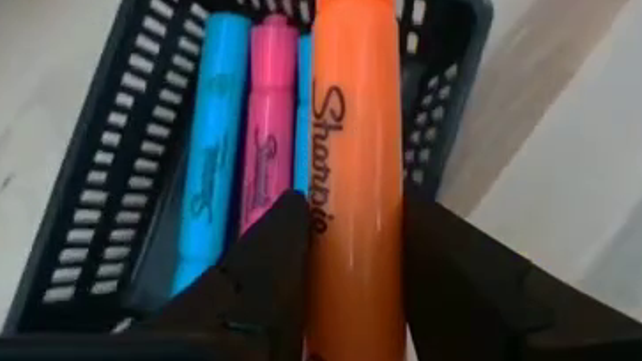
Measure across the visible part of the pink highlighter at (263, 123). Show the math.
Real span ~ 1.6 cm
Endpoints: (247, 123), (292, 125)
Span in pixels = sqrt((292 - 247)**2 + (125 - 123)**2) = 45 px
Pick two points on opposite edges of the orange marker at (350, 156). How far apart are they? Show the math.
Real span ~ 1.5 cm
Endpoints: (312, 156), (400, 156)
Span in pixels = 400 - 312 = 88 px
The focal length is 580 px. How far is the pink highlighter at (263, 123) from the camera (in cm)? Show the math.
Depth = focal length * real span / span in pixels = 580 * 1.6 / 45 = 20.6 cm
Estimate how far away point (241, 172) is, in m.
0.211
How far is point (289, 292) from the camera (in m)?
0.068
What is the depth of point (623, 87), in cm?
20.8
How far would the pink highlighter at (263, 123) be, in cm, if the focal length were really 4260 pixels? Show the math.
Depth = focal length * real span / span in pixels = 4260 * 1.6 / 45 = 151.5 cm
